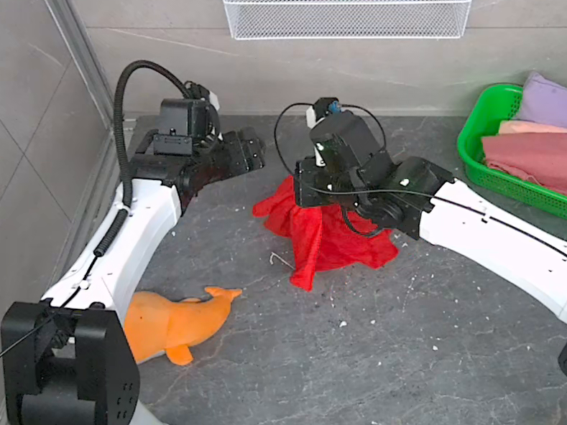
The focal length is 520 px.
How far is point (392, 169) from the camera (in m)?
0.622
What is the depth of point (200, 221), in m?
1.048
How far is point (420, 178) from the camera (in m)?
0.581
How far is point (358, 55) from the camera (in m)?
1.141
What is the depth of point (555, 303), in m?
0.504
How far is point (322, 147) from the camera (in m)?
0.610
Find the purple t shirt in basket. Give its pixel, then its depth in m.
(542, 100), 1.093 m
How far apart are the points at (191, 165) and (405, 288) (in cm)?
49.4
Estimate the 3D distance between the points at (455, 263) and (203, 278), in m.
0.472
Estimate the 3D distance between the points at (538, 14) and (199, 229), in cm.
80.9
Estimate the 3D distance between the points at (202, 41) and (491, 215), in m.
0.786
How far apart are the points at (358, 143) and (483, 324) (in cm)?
49.9
